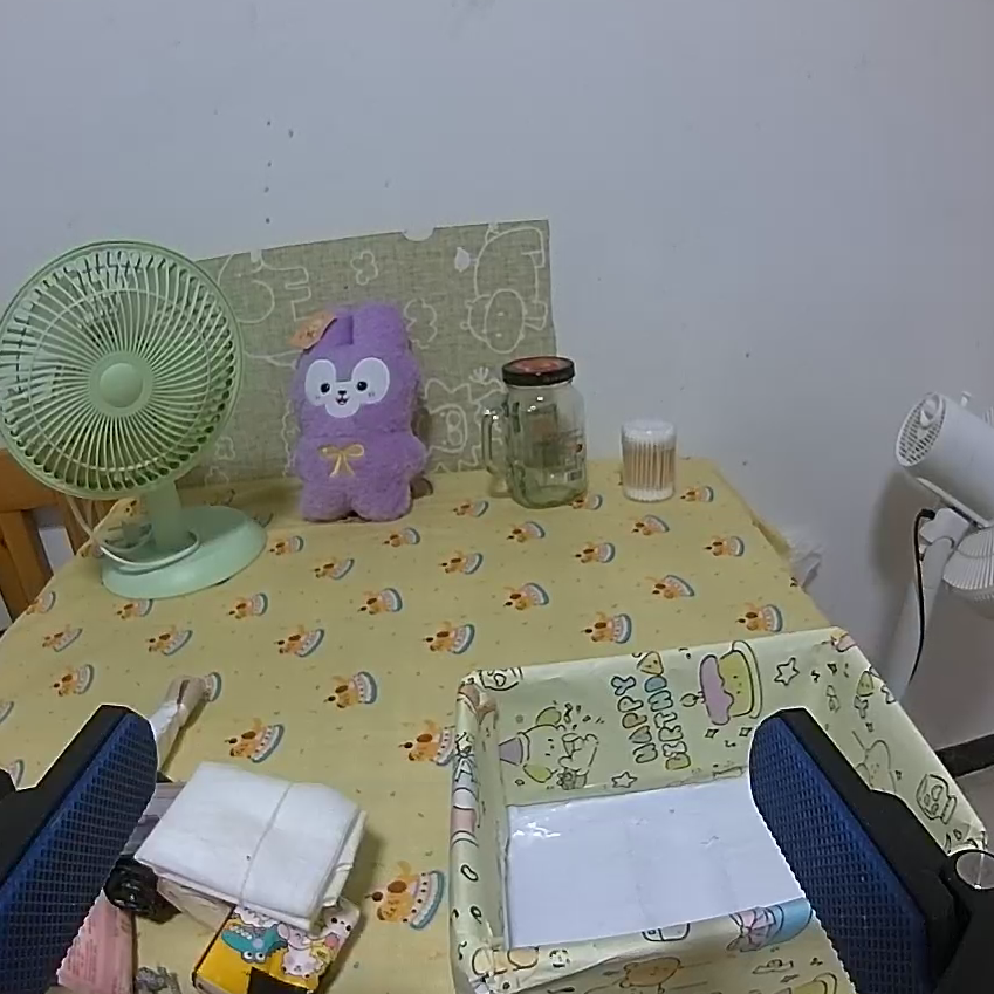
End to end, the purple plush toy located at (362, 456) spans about 0.224 m.
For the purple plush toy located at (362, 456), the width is 0.122 m.
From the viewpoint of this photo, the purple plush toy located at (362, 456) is 0.713 m away.
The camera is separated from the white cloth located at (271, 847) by 0.286 m.
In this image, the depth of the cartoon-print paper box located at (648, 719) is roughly 0.331 m.
